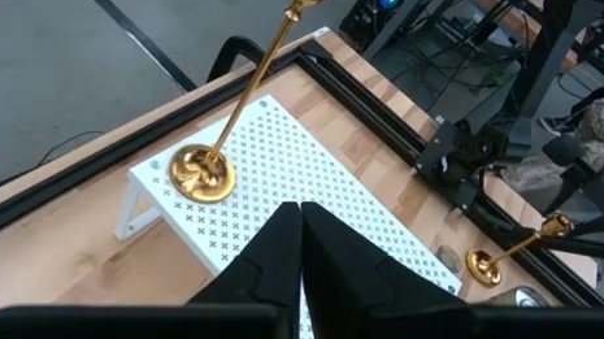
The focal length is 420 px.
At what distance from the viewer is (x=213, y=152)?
16.32 inches

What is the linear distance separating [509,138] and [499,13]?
4.218 ft

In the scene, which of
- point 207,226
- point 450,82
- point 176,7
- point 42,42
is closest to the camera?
point 207,226

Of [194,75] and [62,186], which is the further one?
[194,75]

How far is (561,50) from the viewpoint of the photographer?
67.5 cm

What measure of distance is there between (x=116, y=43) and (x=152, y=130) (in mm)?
1580

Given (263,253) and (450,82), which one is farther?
(450,82)

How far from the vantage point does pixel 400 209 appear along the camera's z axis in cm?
75.3

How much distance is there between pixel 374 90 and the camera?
37.15 inches

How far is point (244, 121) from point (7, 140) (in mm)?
1300

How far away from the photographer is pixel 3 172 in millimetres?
1304

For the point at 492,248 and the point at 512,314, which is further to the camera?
the point at 492,248

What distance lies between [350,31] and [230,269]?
2.46m

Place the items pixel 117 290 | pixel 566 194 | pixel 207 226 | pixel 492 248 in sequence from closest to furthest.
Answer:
pixel 207 226
pixel 117 290
pixel 566 194
pixel 492 248

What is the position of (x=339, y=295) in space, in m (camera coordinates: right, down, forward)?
(0.006, 0.021, 0.072)

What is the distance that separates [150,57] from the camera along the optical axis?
1956 mm

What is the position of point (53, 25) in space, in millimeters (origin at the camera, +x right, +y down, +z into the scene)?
(-1127, -655, 1781)

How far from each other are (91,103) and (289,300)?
1.82m

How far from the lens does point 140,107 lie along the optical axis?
5.765 ft

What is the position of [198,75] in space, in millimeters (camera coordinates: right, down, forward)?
(-517, -464, 2033)

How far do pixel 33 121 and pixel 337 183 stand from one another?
1.42m

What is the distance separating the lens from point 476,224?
0.82 metres

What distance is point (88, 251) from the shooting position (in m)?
0.46
